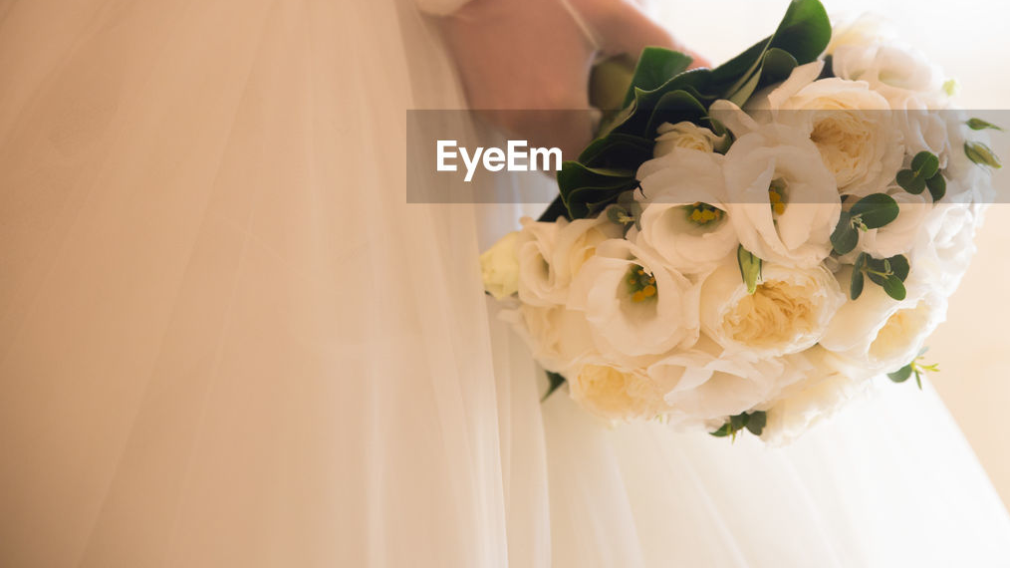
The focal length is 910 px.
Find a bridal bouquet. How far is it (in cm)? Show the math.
Position in the image: (753, 232)
Edge pixels: (535, 355), (975, 118)
Apparent span = √((975 − 535)² + (355 − 118)²) = 500 px
Physical span ≈ 21.9 cm
Depth = focal length × physical span / apparent span = 910 × 21.9 / 500 = 39.9 cm
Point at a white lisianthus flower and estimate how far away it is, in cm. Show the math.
Position in the image: (842, 127)
Edge pixels: (787, 80), (894, 172)
Apparent span = √((894 − 787)² + (172 − 80)²) = 141 px
Physical span ≈ 6.2 cm
Depth = focal length × physical span / apparent span = 910 × 6.2 / 141 = 40.0 cm
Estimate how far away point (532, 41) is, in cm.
50.1
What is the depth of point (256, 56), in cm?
44.0
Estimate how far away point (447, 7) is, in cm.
50.8
